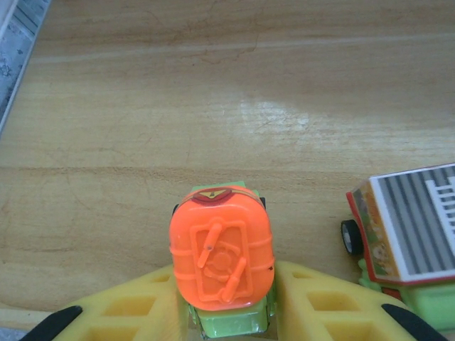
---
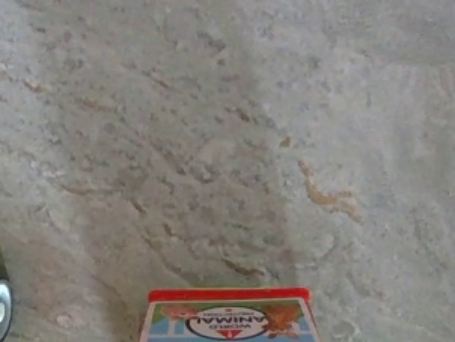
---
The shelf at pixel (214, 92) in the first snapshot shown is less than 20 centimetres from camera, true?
Yes.
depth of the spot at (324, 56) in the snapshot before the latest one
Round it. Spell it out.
Fourteen centimetres.
